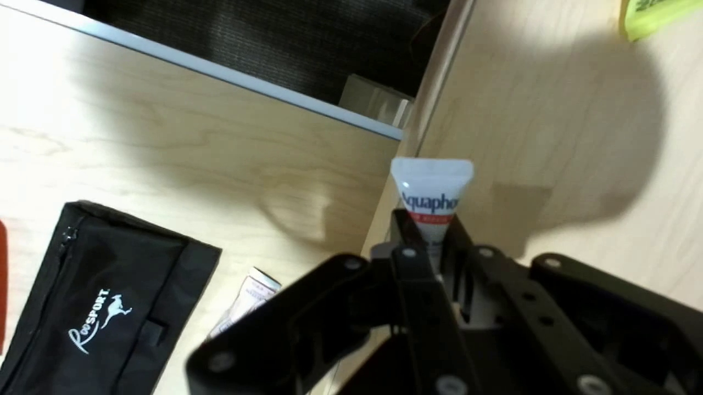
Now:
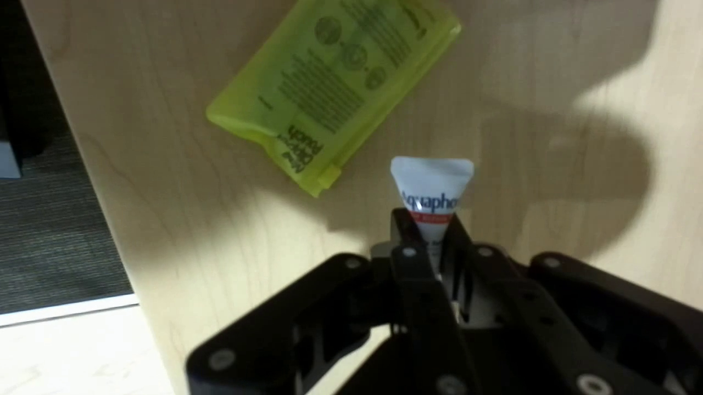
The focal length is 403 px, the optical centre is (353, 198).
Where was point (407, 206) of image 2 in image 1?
moved
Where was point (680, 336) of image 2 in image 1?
on the gripper
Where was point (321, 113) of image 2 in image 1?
out of view
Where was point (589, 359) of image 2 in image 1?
on the gripper
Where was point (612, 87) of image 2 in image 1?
out of view
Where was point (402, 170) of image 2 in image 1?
moved
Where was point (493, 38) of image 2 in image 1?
out of view
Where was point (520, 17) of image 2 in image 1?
out of view
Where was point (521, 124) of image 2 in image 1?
out of view
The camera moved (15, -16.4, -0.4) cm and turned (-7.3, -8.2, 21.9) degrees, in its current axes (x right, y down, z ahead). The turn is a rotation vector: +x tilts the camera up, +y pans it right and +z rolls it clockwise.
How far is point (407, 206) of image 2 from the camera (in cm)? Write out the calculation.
Same point in image 1: it moved, so can't triangulate
Estimated depth ≈ 15.5 cm
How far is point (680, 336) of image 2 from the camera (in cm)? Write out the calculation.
Same point in image 1: it moves with the camera, so can't triangulate
Estimated depth ≈ 9.3 cm
